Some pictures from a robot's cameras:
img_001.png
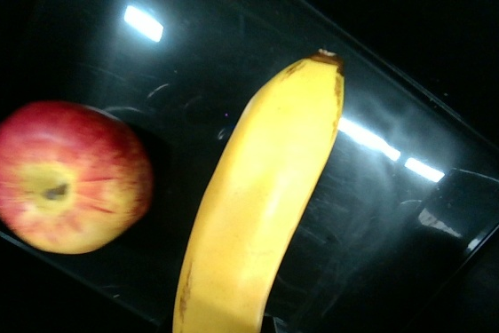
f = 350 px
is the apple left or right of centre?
Left.
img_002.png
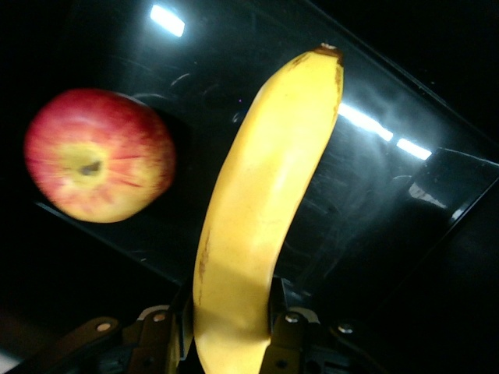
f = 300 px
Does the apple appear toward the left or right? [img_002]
Left.
